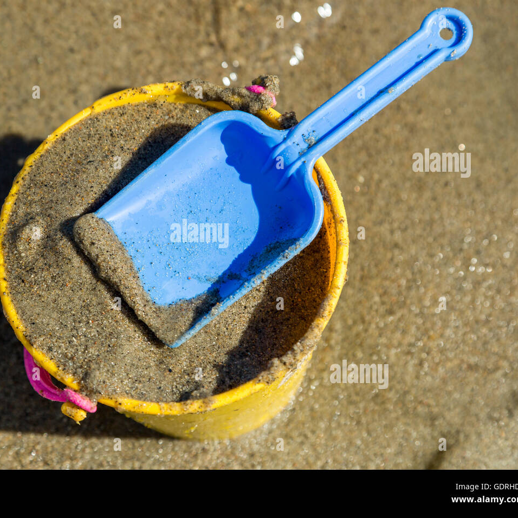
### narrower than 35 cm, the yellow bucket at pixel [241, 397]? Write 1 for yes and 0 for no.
1

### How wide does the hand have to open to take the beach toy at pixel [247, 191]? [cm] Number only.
7.5

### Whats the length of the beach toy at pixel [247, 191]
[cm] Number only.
20.5

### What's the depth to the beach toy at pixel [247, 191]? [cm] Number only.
36.2

